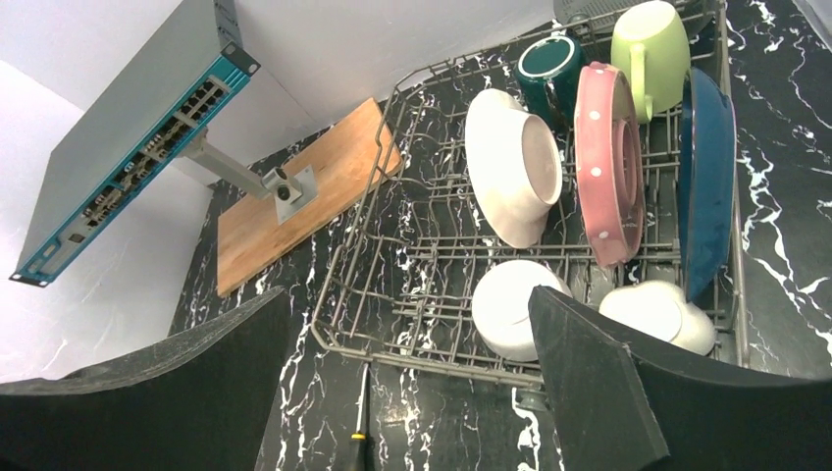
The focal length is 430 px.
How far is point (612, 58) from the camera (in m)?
0.49
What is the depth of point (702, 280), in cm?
34.8
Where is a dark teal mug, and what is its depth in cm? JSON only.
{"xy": [552, 59], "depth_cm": 51.4}
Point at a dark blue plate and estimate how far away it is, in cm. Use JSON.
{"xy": [708, 123], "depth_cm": 31.7}
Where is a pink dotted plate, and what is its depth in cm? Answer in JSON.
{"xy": [607, 146], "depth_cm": 32.5}
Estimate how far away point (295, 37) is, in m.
0.74
